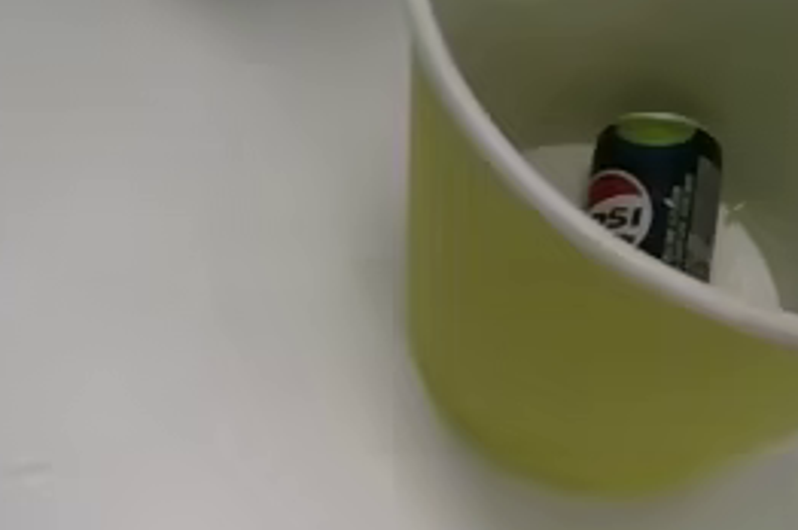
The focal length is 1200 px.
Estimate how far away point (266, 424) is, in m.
0.46
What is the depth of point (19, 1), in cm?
54.2
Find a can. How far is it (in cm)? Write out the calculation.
Pixel: (653, 187)
Edge pixels: (585, 184), (721, 202)
Apparent span = √((721 − 585)² + (202 − 184)²) = 137 px
Real span ≈ 5.1 cm
Distance from the camera = focal length × real span ÷ apparent span = 1200 × 5.1 ÷ 137 = 44.7 cm
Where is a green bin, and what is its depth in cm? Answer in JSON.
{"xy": [561, 385], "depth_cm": 34.6}
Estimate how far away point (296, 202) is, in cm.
50.6
